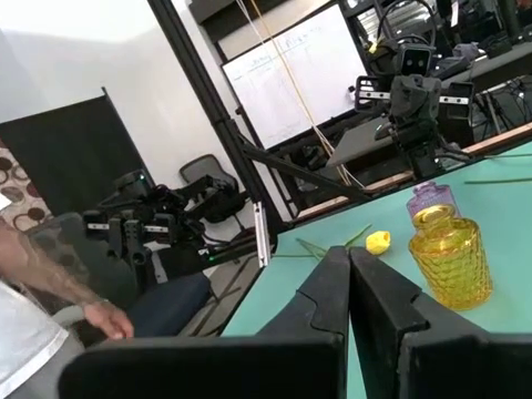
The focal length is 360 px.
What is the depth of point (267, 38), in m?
3.752
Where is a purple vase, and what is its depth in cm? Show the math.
Pixel: (431, 194)
Edges: (410, 199), (453, 198)
Span in the image = √((453 - 410)² + (199 - 198)²) = 43 px
Actual span ≈ 5.9 cm
Distance from the camera = focal length · actual span / span in the image = 360 · 5.9 / 43 = 49.4 cm
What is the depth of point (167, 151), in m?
3.480
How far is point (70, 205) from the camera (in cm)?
238.9
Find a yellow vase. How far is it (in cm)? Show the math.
Pixel: (447, 249)
Edges: (436, 207), (460, 309)
Span in the image = √((460 - 436)² + (309 - 207)²) = 105 px
Actual span ≈ 11.0 cm
Distance from the camera = focal length · actual span / span in the image = 360 · 11.0 / 105 = 37.7 cm
